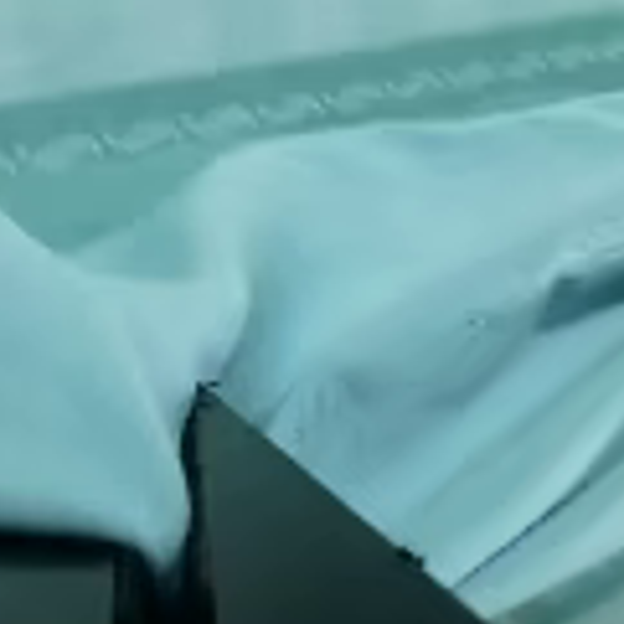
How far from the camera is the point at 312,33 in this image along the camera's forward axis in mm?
492

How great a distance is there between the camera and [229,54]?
466mm

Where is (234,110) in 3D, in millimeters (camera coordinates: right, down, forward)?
(-29, -76, 467)

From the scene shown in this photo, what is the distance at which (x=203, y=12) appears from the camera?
1.504ft

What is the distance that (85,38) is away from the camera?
426mm

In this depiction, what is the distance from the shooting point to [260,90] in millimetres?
475

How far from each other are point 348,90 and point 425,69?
46 mm

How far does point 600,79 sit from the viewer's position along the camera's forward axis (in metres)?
0.607

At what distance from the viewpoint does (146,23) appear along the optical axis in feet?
1.453

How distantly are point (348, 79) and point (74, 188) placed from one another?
13.7 centimetres

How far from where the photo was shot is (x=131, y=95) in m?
0.438

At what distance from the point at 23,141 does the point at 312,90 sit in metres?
0.131

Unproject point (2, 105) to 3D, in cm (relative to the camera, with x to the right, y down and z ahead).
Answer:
(-10.3, -6.9, 40.5)

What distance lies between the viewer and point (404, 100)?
52.4 centimetres

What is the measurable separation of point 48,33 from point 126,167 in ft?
0.178

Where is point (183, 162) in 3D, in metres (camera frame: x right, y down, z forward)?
(-0.047, -0.055, 0.452)
